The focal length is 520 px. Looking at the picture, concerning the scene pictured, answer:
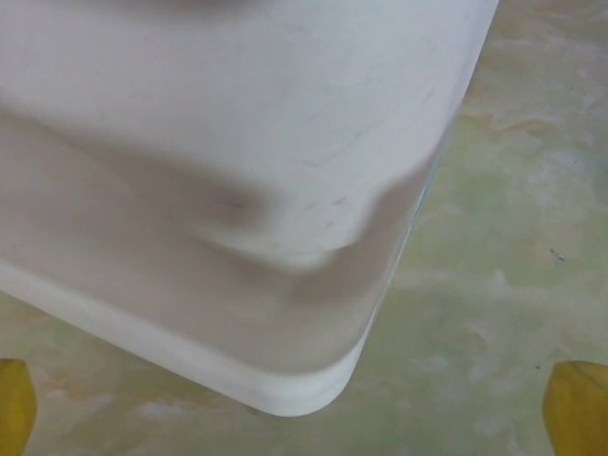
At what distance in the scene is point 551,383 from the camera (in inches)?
3.81

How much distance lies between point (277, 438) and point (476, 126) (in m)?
0.164

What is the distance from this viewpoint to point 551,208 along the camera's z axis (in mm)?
208

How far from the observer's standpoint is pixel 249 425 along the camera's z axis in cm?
15.8

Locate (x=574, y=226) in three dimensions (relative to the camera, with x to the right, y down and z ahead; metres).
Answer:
(0.105, -0.001, 0.203)

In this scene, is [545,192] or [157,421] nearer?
[157,421]

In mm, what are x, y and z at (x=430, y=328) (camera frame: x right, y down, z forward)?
(42, 34, 177)

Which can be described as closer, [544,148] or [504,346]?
[504,346]

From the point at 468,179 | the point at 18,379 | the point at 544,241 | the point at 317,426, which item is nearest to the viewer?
the point at 18,379

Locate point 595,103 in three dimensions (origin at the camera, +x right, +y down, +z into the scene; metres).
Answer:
(0.140, -0.060, 0.248)

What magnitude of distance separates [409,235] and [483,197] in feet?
0.124

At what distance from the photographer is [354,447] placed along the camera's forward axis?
0.154 metres

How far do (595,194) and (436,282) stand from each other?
0.083m

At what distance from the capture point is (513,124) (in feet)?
0.786

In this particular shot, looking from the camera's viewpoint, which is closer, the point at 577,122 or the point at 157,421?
the point at 157,421

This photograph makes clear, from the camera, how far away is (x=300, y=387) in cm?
13.5

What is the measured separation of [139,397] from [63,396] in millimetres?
25

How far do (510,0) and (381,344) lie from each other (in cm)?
24.5

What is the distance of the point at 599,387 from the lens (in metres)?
0.082

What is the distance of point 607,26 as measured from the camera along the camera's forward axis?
0.951ft

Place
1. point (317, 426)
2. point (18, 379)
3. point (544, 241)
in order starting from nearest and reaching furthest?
point (18, 379), point (317, 426), point (544, 241)

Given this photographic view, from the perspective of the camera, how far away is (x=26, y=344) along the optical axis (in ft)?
0.573

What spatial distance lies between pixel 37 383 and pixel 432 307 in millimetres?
134
